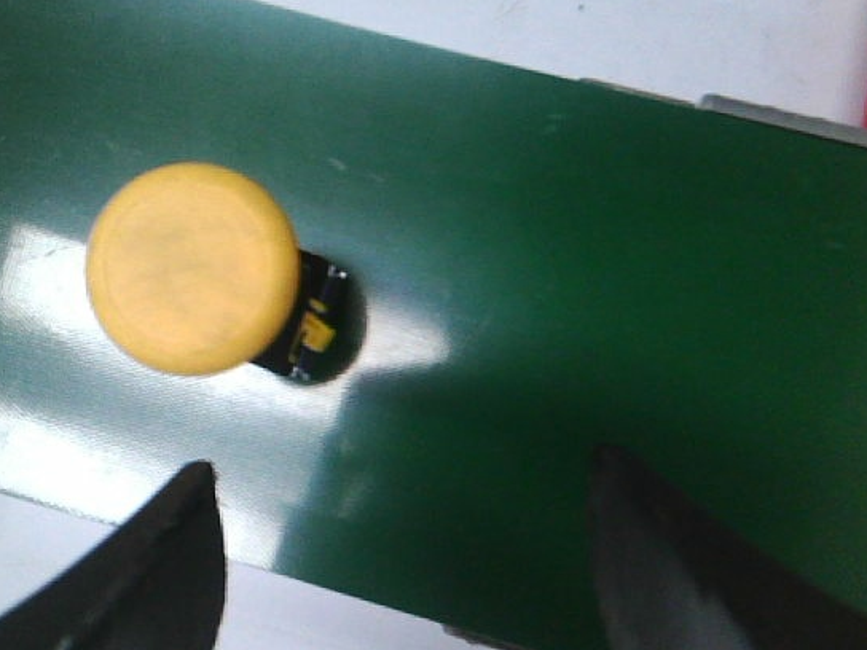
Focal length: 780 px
[request] What's the spacing between the jaw tips and the yellow button (cm)?
[reply] 5.6 centimeters
